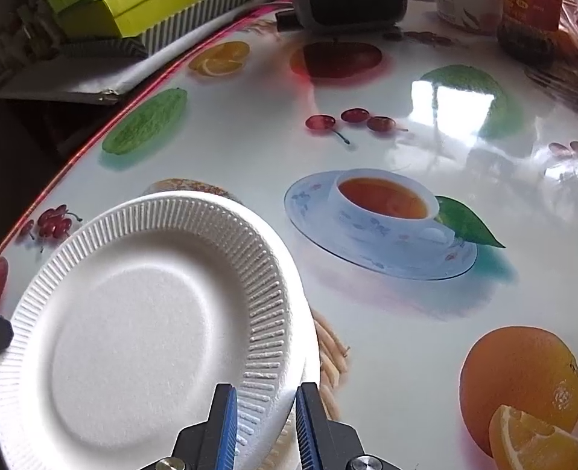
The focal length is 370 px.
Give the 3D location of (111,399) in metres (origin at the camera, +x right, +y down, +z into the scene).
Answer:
(-0.077, 0.069, 0.136)

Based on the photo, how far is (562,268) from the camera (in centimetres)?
15.9

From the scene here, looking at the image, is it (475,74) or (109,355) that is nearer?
(109,355)

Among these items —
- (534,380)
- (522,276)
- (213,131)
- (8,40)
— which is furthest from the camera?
(8,40)

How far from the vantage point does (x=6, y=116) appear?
794mm

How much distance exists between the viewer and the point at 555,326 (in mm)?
142

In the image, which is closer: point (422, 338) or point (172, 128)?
point (422, 338)

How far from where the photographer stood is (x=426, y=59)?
0.29m

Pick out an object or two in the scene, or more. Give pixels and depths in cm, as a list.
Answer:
- table (412,191): 20.3 cm
- matt white foam plate (142,347): 14.8 cm
- tabletop (443,191): 20.0 cm

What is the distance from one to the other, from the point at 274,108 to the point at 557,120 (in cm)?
22.7

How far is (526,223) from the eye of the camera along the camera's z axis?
0.585ft

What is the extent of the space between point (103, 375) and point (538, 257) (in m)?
0.22

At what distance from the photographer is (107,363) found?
0.15m

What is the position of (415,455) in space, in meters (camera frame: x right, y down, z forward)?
(0.053, 0.085, 0.123)

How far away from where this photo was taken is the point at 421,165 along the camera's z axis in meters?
0.21

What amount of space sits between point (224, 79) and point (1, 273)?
25.9 cm

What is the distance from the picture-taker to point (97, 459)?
12.2 cm

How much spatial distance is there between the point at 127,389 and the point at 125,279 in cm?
5.7
